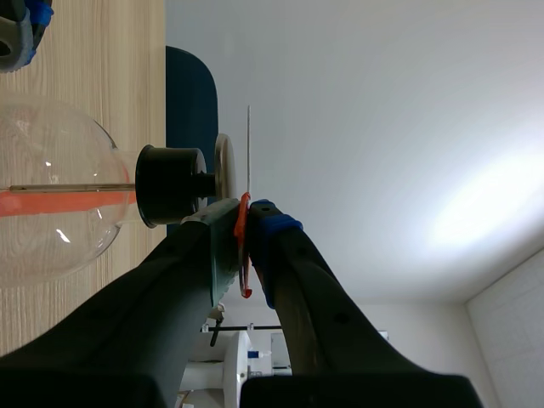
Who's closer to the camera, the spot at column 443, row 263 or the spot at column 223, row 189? It's the spot at column 223, row 189.
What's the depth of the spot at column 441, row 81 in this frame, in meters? Looks like 1.021 m.
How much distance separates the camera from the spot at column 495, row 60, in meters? Looks like 0.970 m.
